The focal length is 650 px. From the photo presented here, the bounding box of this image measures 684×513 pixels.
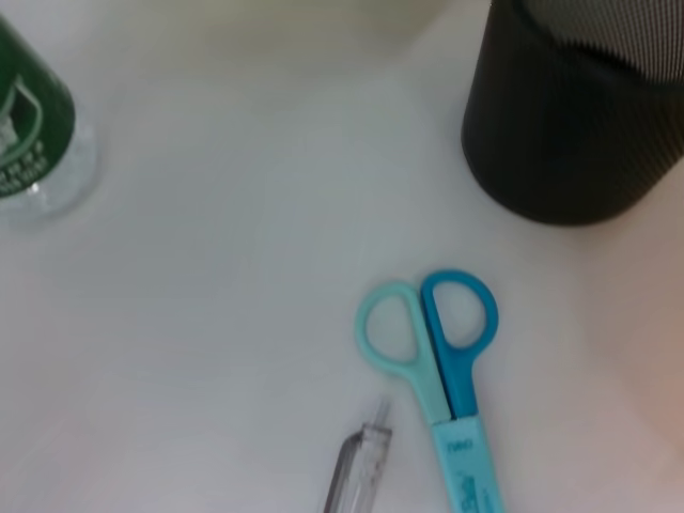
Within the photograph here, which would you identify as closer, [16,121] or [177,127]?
[16,121]

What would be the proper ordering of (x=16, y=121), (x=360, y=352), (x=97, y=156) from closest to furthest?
(x=16, y=121)
(x=360, y=352)
(x=97, y=156)

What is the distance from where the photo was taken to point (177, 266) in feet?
0.821

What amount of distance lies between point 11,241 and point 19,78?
0.078 meters

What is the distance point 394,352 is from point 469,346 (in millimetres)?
27

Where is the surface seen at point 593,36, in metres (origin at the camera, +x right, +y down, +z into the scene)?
(0.095, -0.086, 0.254)

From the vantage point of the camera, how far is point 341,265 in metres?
0.247

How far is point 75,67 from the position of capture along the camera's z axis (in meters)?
0.281

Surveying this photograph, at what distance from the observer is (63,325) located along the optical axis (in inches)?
9.66

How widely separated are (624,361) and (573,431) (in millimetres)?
31

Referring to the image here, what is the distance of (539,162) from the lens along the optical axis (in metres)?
0.209

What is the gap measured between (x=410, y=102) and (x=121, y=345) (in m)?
0.149

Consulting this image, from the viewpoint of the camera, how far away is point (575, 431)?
0.737 ft

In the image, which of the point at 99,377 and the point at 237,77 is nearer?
the point at 99,377

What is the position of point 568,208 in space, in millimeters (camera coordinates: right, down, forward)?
(78, -18, 232)

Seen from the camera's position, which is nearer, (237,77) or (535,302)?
(535,302)

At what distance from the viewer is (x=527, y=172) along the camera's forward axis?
0.715ft

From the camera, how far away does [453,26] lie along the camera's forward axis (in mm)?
277

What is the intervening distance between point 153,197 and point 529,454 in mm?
171

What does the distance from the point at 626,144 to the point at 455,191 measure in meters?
0.076

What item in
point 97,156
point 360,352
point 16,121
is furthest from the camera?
point 97,156

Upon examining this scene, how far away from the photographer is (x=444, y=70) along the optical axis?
10.66 inches

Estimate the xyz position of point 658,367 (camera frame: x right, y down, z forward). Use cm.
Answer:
(10.9, 3.8, 23.0)
